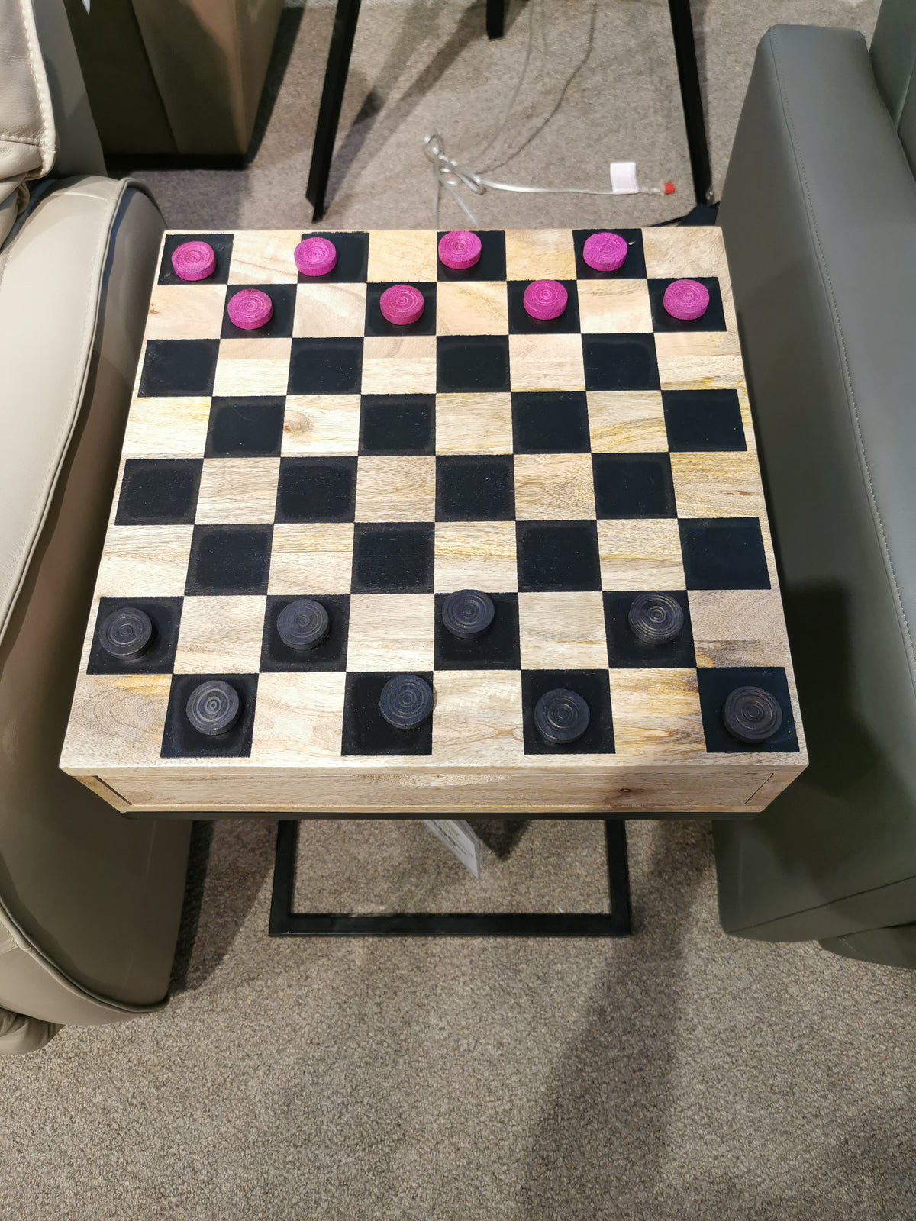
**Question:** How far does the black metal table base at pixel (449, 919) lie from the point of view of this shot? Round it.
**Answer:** Roughly 101 cm.

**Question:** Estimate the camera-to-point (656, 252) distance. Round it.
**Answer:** Roughly 87 cm.

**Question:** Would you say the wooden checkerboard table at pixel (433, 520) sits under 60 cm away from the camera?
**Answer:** Nope.

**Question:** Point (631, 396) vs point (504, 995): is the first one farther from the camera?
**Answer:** Nope.

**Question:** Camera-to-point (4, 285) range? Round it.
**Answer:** Roughly 84 cm.

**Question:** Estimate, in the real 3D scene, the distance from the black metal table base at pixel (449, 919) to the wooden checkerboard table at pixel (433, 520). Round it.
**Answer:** Roughly 43 cm.

